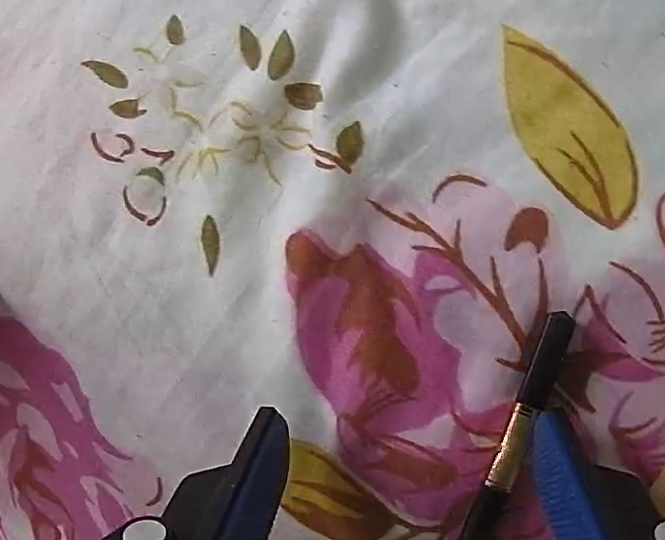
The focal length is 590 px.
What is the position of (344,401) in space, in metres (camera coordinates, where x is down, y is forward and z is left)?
(0.030, 0.133, -0.002)

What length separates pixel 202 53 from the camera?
145mm

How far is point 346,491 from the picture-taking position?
131 millimetres

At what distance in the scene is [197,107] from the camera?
0.144 meters

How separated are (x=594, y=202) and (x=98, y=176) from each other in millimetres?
126

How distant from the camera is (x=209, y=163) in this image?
142mm

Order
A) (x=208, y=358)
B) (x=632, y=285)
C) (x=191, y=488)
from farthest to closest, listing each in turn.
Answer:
(x=208, y=358) → (x=632, y=285) → (x=191, y=488)

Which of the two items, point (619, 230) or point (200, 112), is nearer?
point (619, 230)

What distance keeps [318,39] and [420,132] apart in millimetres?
35

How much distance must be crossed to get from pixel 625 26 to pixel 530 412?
96 millimetres

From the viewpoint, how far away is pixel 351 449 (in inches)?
5.19

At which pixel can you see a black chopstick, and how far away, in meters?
(493, 513), 0.123 meters

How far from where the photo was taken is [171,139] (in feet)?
0.478

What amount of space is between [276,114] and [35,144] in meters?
0.077

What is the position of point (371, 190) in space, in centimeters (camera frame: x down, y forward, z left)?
(-1.8, 13.3, -0.9)

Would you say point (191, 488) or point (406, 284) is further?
point (406, 284)

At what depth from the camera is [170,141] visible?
14.6cm

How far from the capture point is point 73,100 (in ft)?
0.505
